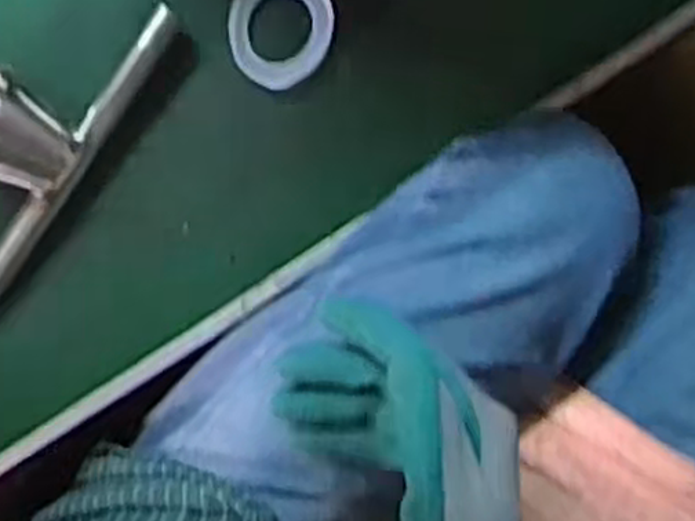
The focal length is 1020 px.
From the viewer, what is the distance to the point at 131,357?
1.856 ft

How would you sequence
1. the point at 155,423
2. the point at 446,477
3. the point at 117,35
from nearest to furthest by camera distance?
the point at 446,477 < the point at 117,35 < the point at 155,423

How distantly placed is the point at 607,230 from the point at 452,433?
0.148 metres

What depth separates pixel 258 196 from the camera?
56.3 centimetres

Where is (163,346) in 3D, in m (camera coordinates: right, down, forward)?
(-0.104, 0.048, 0.570)

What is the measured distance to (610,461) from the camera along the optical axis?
54.4cm

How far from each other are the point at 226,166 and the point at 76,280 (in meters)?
0.105

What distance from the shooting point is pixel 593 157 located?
534 mm

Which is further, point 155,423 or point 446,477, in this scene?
point 155,423

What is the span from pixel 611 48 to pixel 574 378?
187 millimetres

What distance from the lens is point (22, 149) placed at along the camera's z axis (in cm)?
49.9

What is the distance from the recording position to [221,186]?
0.560 m

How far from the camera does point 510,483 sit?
455 millimetres

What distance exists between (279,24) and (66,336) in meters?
0.209

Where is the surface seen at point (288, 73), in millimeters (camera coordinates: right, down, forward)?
(-32, -102, 548)

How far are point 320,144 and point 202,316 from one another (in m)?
0.117

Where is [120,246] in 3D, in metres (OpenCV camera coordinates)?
(-0.126, -0.008, 0.557)

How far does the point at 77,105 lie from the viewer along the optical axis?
1.740 feet

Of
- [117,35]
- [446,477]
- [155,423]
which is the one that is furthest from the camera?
[155,423]

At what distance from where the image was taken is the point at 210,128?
1.811ft

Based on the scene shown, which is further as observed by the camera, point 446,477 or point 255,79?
point 255,79

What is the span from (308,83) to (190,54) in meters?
0.065
